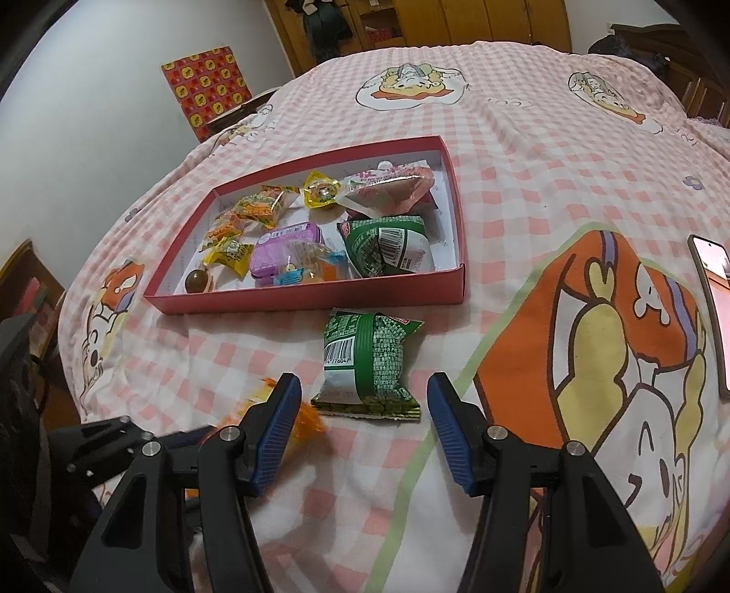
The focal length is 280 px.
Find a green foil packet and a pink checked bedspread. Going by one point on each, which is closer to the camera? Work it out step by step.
Green foil packet: pixel (365, 365), depth ≈ 12.7 cm
Pink checked bedspread: pixel (525, 151), depth ≈ 22.1 cm
Comparison: 12.7 < 22.1
Answer: green foil packet
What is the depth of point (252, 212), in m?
0.24
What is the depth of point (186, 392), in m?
0.18
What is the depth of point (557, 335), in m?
0.13
